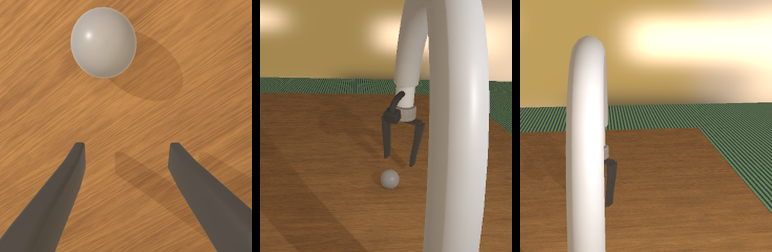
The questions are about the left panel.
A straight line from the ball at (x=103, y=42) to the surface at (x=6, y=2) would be 8.6 cm long.
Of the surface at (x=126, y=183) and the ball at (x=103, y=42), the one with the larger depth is the surface at (x=126, y=183).
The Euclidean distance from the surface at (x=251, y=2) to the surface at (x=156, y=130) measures 11.7 cm.
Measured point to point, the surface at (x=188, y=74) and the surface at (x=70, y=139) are 11.4 cm apart.
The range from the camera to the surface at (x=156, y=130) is 17.7 cm.
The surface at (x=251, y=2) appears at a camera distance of 14.8 cm.
